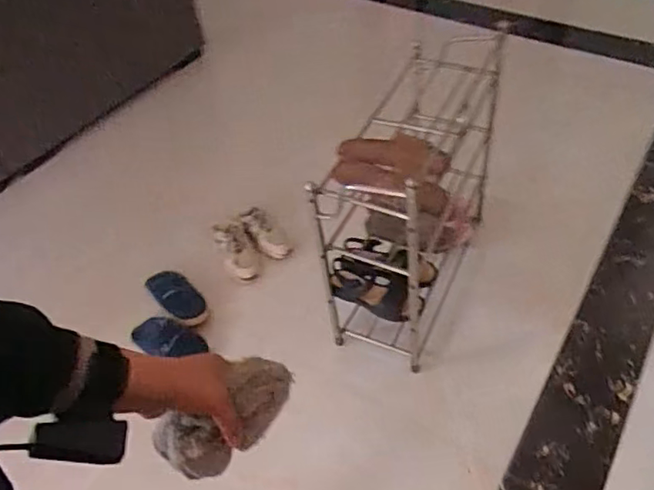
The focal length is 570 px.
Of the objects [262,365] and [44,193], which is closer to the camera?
[262,365]

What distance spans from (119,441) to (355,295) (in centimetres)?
81.3

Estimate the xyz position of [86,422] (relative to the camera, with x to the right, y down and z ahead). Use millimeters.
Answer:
(-190, 141, 471)

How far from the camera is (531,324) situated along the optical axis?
1388mm

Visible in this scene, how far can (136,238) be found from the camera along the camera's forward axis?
1.76m

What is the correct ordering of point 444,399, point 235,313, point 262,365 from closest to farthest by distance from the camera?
point 262,365 → point 444,399 → point 235,313

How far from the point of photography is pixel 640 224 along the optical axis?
1.55 metres

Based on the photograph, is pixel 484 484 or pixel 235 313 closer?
pixel 484 484

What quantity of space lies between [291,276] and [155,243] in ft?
1.58

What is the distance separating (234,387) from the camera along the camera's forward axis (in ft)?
1.82

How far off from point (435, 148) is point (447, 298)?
1.639 feet

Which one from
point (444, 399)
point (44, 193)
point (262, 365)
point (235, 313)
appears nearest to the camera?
point (262, 365)

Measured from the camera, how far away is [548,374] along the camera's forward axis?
1.31 m

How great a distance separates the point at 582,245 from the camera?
147.0cm

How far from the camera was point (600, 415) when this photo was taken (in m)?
1.23

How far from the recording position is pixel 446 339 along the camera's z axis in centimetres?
137.2

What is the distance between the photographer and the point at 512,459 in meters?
1.20

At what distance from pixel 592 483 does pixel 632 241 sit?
27.43 inches

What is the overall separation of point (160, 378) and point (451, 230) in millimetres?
990

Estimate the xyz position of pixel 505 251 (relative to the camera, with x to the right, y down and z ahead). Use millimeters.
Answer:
(487, 19, 1520)

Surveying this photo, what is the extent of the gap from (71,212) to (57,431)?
1412 millimetres

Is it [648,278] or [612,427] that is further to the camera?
[648,278]

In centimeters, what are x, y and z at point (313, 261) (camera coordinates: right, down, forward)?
(-3.2, 4.3, 148.6)
